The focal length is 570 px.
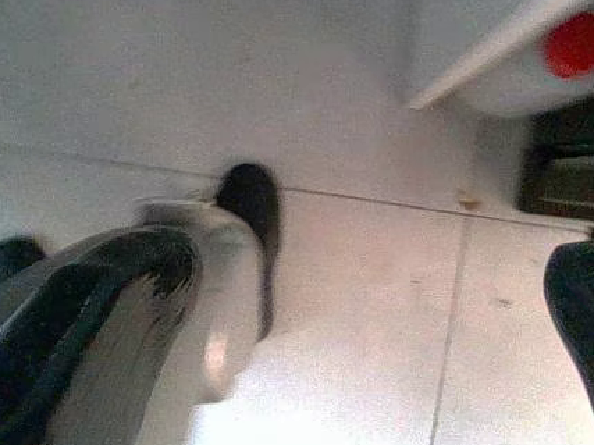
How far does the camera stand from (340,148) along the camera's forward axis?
0.629m

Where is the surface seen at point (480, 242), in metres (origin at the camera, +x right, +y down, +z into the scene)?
(0.209, 0.023, 0.630)

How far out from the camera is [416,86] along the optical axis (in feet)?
1.856

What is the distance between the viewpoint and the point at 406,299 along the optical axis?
2.111 ft

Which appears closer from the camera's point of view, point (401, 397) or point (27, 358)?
point (27, 358)

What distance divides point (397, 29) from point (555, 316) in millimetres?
556

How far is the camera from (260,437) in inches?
26.57

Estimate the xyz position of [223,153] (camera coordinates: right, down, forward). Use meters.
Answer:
(-0.083, -0.078, 0.638)

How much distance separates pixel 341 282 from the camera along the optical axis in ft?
2.122

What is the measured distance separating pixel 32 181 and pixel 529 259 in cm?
57.8

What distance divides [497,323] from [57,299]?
24.98 inches

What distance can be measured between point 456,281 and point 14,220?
20.36 inches

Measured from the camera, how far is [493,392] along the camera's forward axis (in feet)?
2.133

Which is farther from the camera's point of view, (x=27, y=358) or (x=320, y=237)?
(x=320, y=237)

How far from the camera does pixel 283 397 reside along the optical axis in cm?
66.7

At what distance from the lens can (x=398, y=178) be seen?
0.628m
